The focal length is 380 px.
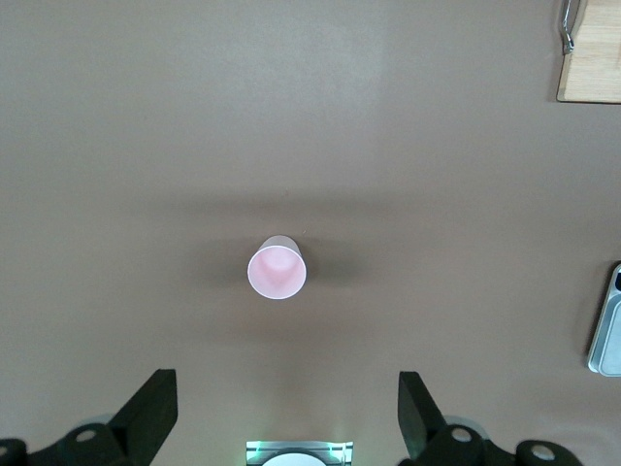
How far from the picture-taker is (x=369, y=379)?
2.121 ft

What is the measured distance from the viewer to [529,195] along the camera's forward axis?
558 millimetres

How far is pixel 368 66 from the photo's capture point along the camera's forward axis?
0.49 metres

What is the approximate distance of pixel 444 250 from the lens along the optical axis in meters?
0.58

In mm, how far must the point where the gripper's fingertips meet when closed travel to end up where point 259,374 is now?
505

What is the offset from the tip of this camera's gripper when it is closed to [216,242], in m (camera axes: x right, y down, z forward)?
(-0.133, -0.055, 0.395)

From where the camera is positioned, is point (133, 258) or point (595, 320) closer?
point (133, 258)

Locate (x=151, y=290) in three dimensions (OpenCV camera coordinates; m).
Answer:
(-0.249, 0.083, 0.578)

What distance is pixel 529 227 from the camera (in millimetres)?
574

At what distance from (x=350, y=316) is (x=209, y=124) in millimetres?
358

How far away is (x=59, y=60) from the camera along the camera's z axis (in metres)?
0.47

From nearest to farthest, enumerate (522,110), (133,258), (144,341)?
(522,110), (133,258), (144,341)

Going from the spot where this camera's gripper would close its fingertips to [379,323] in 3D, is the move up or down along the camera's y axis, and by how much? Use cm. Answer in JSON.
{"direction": "down", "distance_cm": 7.9}

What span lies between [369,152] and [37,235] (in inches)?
19.46

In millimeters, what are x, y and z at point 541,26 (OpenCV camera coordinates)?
(299, -276, 488)

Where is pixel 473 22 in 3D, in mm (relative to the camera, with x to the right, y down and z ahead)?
(208, -278, 483)

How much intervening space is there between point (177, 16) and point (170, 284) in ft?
1.21

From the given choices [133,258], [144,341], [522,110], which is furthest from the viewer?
[144,341]

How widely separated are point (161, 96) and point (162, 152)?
73mm

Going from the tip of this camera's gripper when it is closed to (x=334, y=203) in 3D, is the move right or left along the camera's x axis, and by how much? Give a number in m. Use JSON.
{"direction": "right", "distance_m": 0.040}

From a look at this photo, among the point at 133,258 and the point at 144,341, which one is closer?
the point at 133,258

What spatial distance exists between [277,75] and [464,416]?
0.66 meters

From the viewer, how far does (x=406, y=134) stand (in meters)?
0.52

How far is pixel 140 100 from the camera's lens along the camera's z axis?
493 millimetres

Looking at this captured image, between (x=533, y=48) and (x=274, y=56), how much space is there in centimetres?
34.4

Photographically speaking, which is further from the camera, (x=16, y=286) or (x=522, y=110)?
(x=16, y=286)

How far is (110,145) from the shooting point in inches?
20.03
